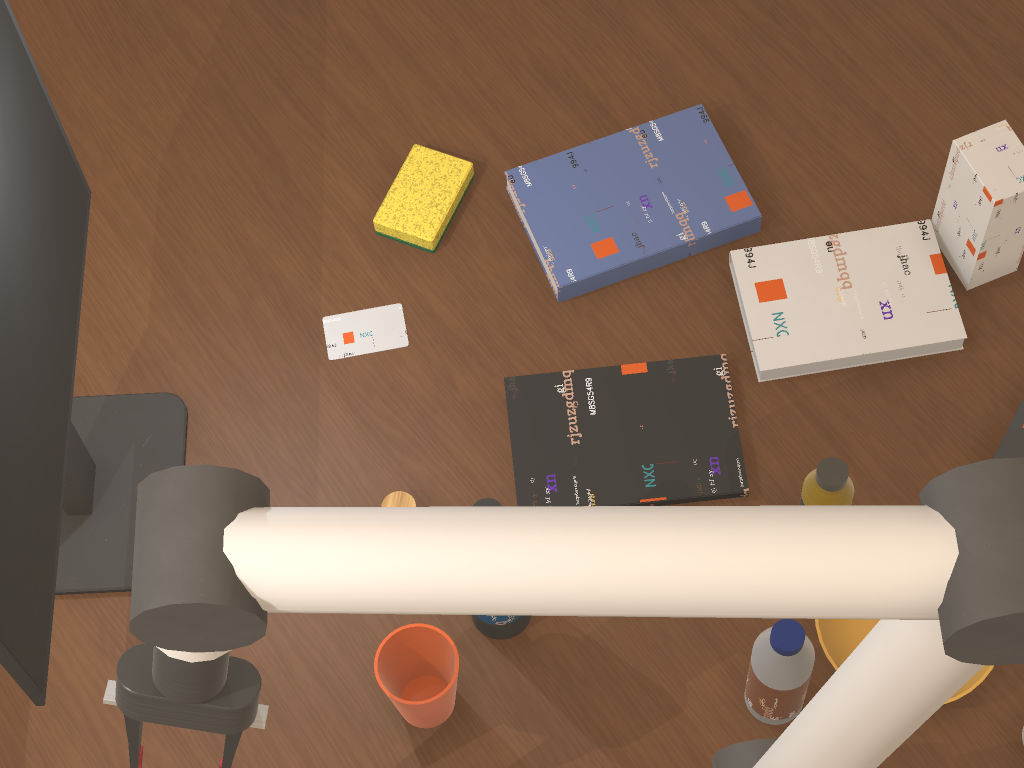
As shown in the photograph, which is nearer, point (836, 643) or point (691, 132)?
point (836, 643)

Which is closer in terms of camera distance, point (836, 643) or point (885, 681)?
point (885, 681)

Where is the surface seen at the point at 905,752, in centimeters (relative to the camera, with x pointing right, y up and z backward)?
(36.7, -34.4, -175.9)

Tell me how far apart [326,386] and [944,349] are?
64.4 cm

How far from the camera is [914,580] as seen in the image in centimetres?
112.9

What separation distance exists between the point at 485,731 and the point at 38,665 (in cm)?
42.1

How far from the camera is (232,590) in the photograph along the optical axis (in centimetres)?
122.3

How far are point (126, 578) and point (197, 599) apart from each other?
685mm

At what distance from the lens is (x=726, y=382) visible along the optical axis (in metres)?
1.939

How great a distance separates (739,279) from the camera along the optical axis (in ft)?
6.502

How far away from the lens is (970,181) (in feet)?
6.161

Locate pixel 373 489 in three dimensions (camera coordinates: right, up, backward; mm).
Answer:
(-141, -107, -1914)

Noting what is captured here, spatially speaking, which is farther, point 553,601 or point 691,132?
point 691,132

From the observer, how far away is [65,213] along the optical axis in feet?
5.980

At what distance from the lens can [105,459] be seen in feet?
6.345

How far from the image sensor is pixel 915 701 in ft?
4.169

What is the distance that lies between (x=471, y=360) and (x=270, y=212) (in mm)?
296
